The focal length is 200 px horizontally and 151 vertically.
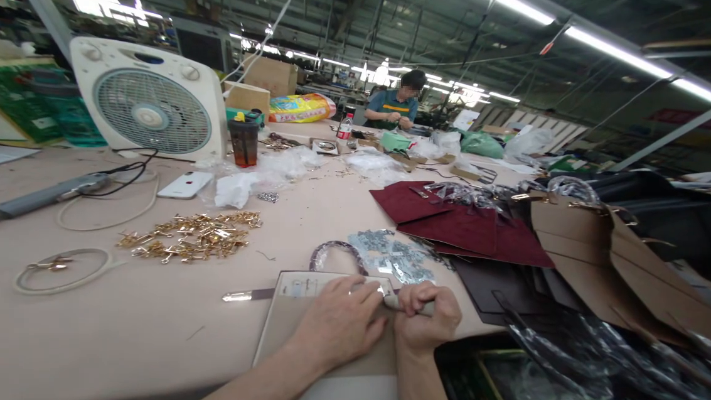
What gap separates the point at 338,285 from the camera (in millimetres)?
334

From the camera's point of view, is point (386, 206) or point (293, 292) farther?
point (386, 206)

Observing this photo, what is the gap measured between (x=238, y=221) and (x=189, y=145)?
395mm

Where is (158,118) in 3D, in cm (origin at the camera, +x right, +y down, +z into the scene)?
(-52.0, -28.5, 47.1)

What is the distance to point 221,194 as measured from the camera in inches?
18.72

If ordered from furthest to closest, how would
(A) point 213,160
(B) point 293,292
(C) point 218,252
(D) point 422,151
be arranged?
1. (D) point 422,151
2. (A) point 213,160
3. (C) point 218,252
4. (B) point 293,292

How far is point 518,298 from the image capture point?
45.7cm

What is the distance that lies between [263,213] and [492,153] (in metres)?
2.060

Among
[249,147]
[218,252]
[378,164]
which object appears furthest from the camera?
[378,164]

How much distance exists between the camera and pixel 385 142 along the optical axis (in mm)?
1092

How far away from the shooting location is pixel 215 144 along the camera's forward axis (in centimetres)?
57.0

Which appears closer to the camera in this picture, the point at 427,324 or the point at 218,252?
the point at 427,324

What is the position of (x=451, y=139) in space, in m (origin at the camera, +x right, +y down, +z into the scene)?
(0.721, -0.612, 1.488)

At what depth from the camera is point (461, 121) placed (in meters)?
2.183

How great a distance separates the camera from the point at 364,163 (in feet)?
2.850

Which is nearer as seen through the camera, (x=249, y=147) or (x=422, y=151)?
(x=249, y=147)

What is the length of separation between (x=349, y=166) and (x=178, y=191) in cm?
59.9

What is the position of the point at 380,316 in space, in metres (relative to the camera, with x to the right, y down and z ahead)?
(0.039, 0.249, 0.335)

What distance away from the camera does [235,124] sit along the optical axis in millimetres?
518

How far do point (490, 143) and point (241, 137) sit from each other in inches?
78.42

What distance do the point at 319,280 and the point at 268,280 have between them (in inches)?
3.70

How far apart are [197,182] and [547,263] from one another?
2.915ft

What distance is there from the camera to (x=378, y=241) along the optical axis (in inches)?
20.28
